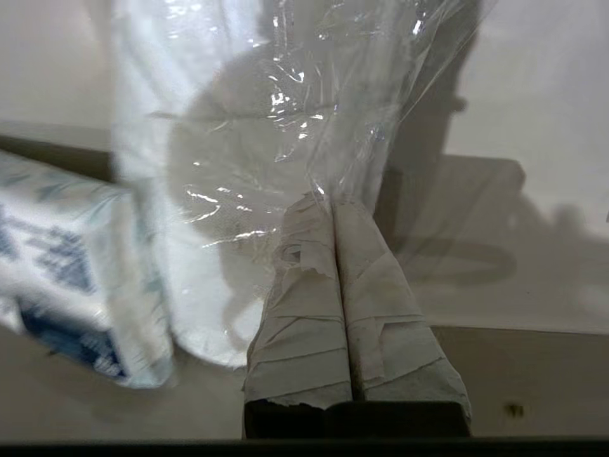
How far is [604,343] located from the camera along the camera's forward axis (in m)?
0.17

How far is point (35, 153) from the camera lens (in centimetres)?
20.5

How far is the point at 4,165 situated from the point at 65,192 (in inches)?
1.83

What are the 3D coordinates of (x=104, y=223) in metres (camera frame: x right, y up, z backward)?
(-0.079, 0.002, -0.159)

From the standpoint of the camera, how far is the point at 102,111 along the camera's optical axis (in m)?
0.18

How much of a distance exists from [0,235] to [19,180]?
2.7 centimetres

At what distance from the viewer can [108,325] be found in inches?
6.78

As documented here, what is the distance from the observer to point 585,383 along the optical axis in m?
0.16

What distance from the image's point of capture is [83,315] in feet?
0.57

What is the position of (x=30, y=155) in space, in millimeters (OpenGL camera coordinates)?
(-142, 38, -206)

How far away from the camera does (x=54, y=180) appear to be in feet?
0.55

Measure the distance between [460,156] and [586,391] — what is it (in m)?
0.10

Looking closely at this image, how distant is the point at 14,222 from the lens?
6.59 inches

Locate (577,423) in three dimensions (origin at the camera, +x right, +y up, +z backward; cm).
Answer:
(10.3, -7.3, -15.4)

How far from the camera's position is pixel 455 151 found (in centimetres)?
14.5
